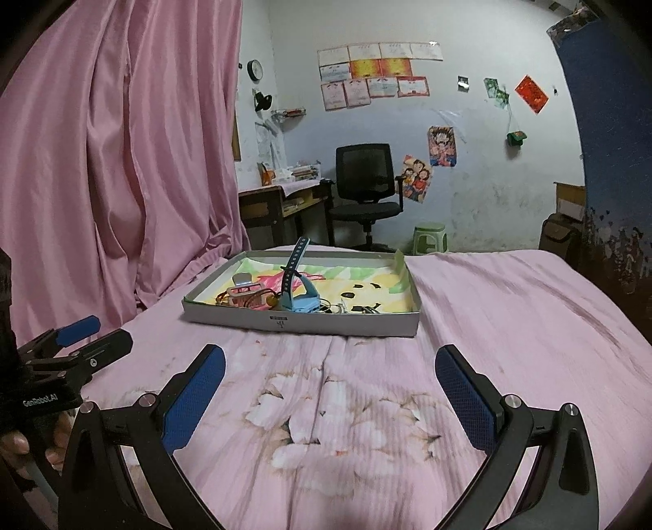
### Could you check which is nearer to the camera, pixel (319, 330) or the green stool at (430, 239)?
pixel (319, 330)

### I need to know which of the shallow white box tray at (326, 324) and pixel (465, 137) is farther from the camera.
pixel (465, 137)

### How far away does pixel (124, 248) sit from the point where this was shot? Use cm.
roughly 54.9 centimetres

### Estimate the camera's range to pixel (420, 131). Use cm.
roughly 177.8 centimetres

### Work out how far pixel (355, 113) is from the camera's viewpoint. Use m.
roughly 1.839 metres

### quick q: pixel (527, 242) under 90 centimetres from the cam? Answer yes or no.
no

